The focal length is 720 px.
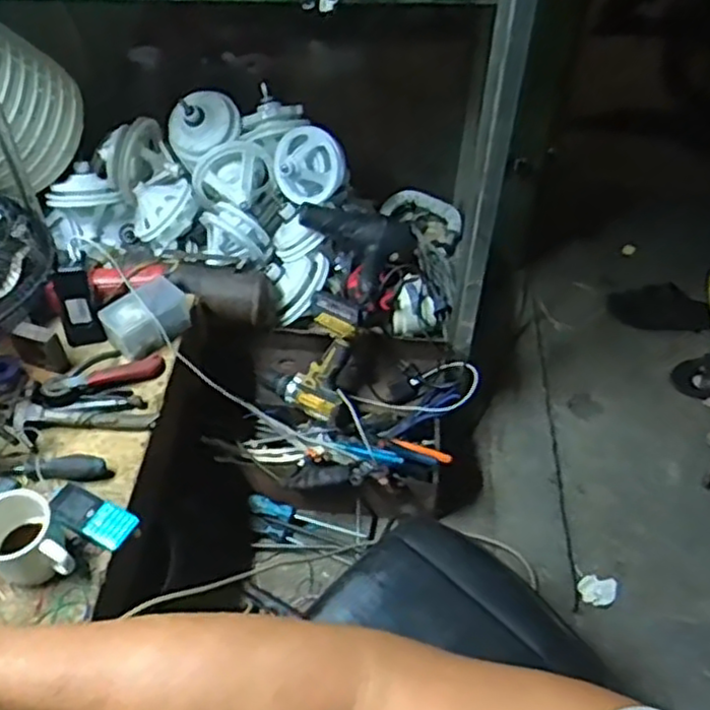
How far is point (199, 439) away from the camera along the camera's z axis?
1329 millimetres

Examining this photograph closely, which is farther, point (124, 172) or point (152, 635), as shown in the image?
point (124, 172)

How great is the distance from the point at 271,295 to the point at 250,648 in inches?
39.82

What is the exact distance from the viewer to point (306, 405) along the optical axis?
4.317 feet

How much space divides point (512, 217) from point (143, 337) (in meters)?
0.919

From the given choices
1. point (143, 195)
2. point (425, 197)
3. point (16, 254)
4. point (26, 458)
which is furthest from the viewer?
point (425, 197)

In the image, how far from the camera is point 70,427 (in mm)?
1042

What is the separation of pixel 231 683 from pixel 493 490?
109.8 cm

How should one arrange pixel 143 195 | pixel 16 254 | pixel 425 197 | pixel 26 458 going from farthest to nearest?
pixel 425 197 > pixel 143 195 > pixel 16 254 > pixel 26 458

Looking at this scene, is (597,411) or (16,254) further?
(597,411)

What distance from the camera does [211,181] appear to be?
1393 millimetres

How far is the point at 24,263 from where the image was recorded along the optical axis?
113.6 cm

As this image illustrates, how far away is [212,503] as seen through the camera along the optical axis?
1.362 m

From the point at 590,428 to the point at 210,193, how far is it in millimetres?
901

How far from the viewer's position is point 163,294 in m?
1.148

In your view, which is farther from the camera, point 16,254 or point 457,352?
point 457,352

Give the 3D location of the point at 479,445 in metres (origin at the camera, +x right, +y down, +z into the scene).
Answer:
(0.248, 0.181, 1.448)

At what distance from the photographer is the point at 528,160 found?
1591 mm

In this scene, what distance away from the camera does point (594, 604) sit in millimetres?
1233

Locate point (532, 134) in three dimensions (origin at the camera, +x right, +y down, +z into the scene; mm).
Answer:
(376, -468, 1550)

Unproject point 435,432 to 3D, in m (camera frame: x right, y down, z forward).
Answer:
(0.147, 0.142, 1.333)

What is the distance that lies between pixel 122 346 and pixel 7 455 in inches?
9.20

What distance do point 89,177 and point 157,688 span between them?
1.232m
